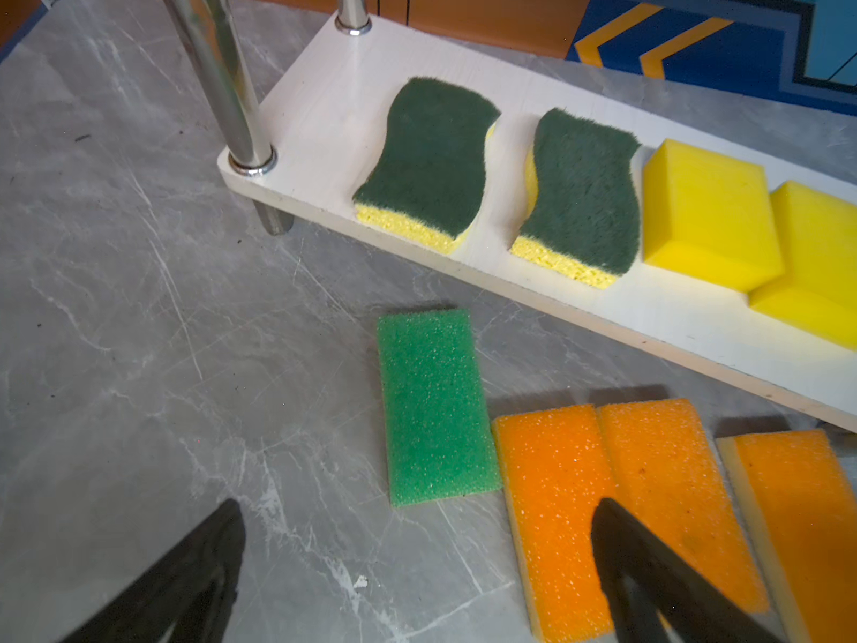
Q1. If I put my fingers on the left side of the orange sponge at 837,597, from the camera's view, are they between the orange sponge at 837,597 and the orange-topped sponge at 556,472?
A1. yes

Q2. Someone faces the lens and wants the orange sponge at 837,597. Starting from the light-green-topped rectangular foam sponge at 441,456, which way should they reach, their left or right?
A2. left

